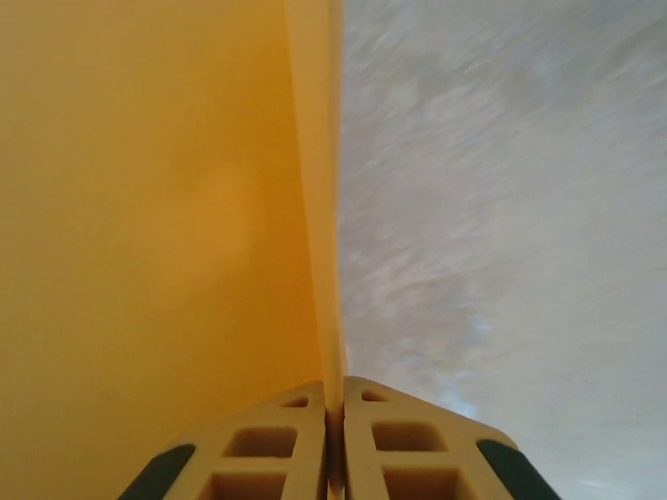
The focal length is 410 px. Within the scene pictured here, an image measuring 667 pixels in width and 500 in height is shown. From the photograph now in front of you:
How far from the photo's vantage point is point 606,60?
0.693 ft

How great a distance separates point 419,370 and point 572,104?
160 millimetres

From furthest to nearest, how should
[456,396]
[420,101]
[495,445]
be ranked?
[420,101] → [456,396] → [495,445]

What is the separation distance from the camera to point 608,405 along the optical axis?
0.622 feet

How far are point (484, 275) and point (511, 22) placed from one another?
0.142 metres

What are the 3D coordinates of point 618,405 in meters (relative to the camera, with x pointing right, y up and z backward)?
(0.136, -0.074, -0.189)

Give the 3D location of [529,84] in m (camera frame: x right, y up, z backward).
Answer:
(0.108, 0.087, -0.217)

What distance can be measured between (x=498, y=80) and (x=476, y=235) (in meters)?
0.087

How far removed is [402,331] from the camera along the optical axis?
0.211 metres

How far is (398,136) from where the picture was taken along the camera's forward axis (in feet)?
0.741

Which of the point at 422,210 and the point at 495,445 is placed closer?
the point at 495,445

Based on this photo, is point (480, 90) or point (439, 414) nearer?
point (439, 414)

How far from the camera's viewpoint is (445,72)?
0.226 meters

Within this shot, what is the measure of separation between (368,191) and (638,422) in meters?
0.170

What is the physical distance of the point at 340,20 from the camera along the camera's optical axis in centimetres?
24.3

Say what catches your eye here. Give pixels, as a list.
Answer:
- paper plane (156,209)

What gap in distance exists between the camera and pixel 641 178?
0.200 meters

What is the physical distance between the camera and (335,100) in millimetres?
238
